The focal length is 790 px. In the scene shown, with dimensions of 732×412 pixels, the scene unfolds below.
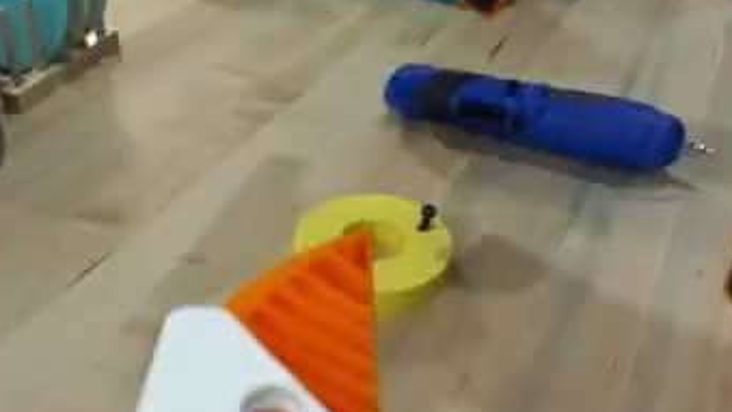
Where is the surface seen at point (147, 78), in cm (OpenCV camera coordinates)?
(-17.1, -10.0, 61.9)

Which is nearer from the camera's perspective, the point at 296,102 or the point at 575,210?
the point at 575,210

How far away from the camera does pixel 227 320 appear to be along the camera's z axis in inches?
5.91

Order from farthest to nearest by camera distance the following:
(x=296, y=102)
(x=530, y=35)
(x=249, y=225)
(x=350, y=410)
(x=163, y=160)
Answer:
(x=530, y=35)
(x=296, y=102)
(x=163, y=160)
(x=249, y=225)
(x=350, y=410)

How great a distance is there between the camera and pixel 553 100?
52.5 cm

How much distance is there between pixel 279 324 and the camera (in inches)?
6.18

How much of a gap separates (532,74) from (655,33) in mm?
159

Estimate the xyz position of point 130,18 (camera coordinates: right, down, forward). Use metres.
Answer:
(-0.214, -0.170, 0.718)

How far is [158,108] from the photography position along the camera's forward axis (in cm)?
58.0

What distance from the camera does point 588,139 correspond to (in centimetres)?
51.6

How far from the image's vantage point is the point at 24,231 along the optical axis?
458mm

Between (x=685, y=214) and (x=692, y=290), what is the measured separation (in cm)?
7.6

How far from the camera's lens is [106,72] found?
627 mm

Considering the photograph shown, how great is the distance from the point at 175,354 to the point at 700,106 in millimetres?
565

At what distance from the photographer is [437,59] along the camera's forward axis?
0.666 meters

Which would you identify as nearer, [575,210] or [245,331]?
[245,331]

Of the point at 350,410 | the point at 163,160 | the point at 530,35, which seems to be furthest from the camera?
the point at 530,35

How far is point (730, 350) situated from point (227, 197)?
29.8 centimetres

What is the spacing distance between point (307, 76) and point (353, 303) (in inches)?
19.03

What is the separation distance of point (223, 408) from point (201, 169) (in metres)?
0.401

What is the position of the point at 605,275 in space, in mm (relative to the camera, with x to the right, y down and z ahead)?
(135, 39, 441)

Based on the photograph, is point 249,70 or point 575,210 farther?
point 249,70

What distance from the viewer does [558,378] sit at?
378 mm
